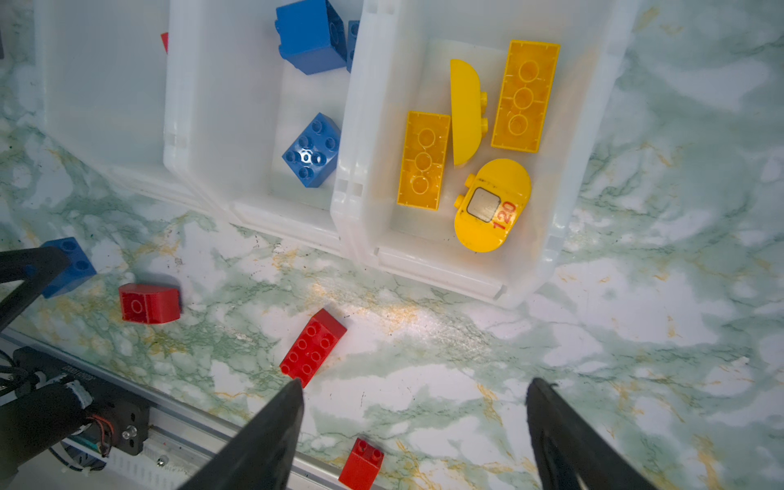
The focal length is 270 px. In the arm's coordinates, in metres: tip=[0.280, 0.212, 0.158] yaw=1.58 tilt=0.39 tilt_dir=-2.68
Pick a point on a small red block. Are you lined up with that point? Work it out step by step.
Small red block: pixel (151, 303)
Spot straight below the gripper: (440, 279)
Error right in the image ≈ -0.294 m
Error up in the image ≈ -0.032 m
Image right, in the arm's axes = (cos(yaw), sin(yaw)) = (cos(1.58), sin(1.58)) = (-0.009, 1.000)
Image up, in the arm's axes = (-sin(yaw), cos(yaw)) = (-1.000, -0.009)
Move = error right * image right + error up * image up = -0.294 * (-0.009, 1.000) + (-0.032) * (-1.000, -0.009) = (0.035, -0.294) m
New position = tip + move = (0.280, 0.212) + (0.035, -0.294) = (0.315, -0.082) m
Distance to move = sqrt(0.035^2 + (-0.294)^2) = 0.296 m
Lined up (within 0.02 m)? 0.296 >= 0.02, so no
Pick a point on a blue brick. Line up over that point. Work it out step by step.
Blue brick: pixel (311, 155)
Spot straight below the gripper: (440, 279)
Error right in the image ≈ -0.101 m
Error up in the image ≈ 0.098 m
Image right, in the arm's axes = (cos(yaw), sin(yaw)) = (cos(1.58), sin(1.58)) = (-0.009, 1.000)
Image up, in the arm's axes = (-sin(yaw), cos(yaw)) = (-1.000, -0.009)
Move = error right * image right + error up * image up = -0.101 * (-0.009, 1.000) + 0.098 * (-1.000, -0.009) = (-0.097, -0.102) m
New position = tip + move = (0.280, 0.212) + (-0.097, -0.102) = (0.183, 0.110) m
Distance to move = sqrt((-0.097)^2 + (-0.102)^2) = 0.141 m
Lined up before the move (within 0.02 m)? 0.141 >= 0.02, so no
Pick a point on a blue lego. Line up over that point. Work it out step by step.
Blue lego: pixel (308, 24)
Spot straight below the gripper: (440, 279)
Error right in the image ≈ -0.092 m
Error up in the image ≈ 0.180 m
Image right, in the arm's axes = (cos(yaw), sin(yaw)) = (cos(1.58), sin(1.58)) = (-0.009, 1.000)
Image up, in the arm's axes = (-sin(yaw), cos(yaw)) = (-1.000, -0.009)
Move = error right * image right + error up * image up = -0.092 * (-0.009, 1.000) + 0.180 * (-1.000, -0.009) = (-0.179, -0.094) m
New position = tip + move = (0.280, 0.212) + (-0.179, -0.094) = (0.101, 0.118) m
Distance to move = sqrt((-0.179)^2 + (-0.094)^2) = 0.202 m
Lined up before the move (within 0.02 m)? 0.202 >= 0.02, so no
